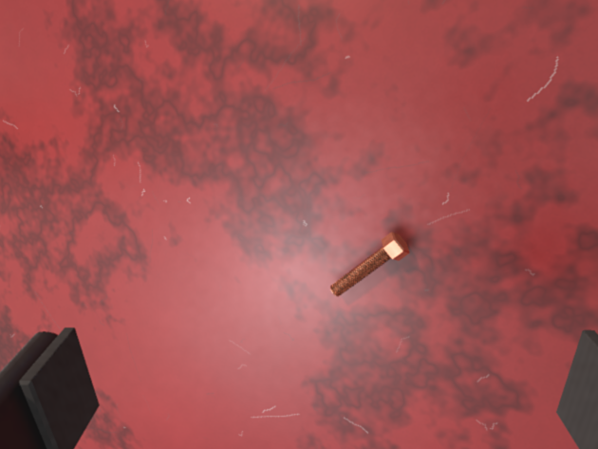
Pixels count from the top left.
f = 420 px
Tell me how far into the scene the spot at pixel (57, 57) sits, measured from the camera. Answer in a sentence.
The spot at pixel (57, 57) has a depth from the camera of 17.8 centimetres.

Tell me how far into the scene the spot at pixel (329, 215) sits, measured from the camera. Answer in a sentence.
The spot at pixel (329, 215) has a depth from the camera of 14.7 centimetres.

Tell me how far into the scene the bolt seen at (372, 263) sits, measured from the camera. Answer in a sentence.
The bolt seen at (372, 263) has a depth from the camera of 13.8 centimetres.

